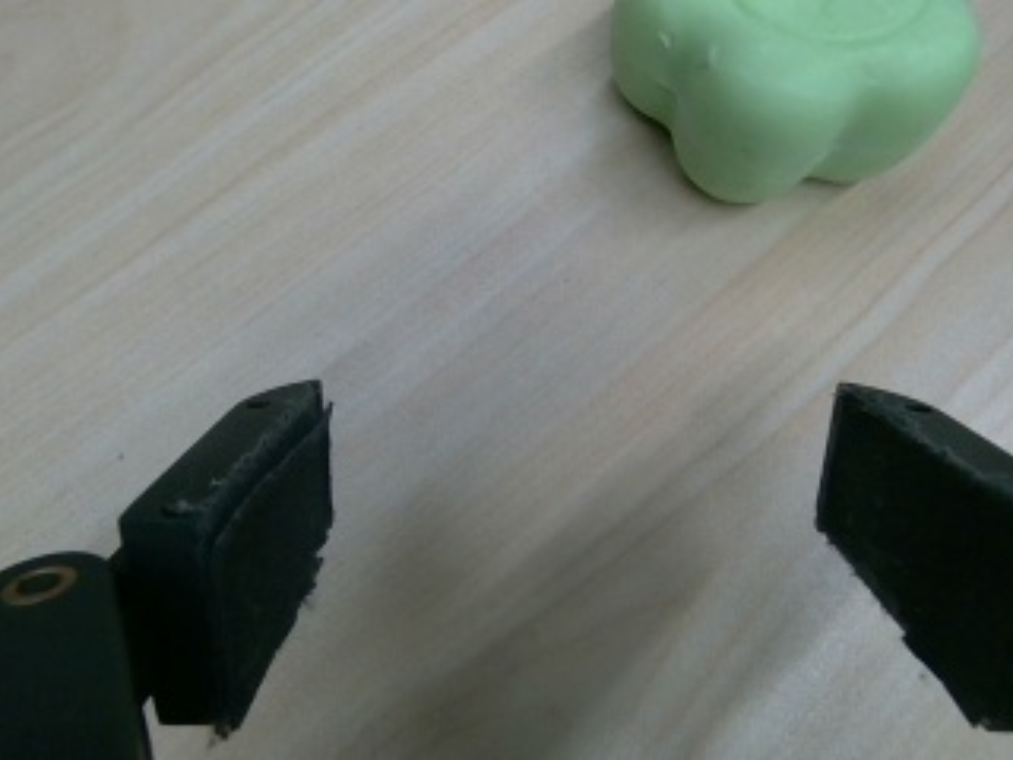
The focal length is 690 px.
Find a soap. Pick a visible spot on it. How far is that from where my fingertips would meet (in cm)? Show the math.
Where the fingertips would meet: at (578, 419), depth ~ 11.2 cm
Soap: at (796, 87), depth ~ 11.2 cm
Ahead = object depth - fingertip depth = 11.2 - 11.2 = 0.0 cm
Right of the fingertips ~ 3.6 cm
Down from the fingertips ~ -5.5 cm
Total distance = sqrt(ahead**2 + right**2 + down**2) = sqrt(0.0**2 + 3.6**2 + (-5.5)**2) = 6.6 cm
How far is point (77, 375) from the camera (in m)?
0.133
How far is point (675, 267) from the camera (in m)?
0.139
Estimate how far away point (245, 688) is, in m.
0.070
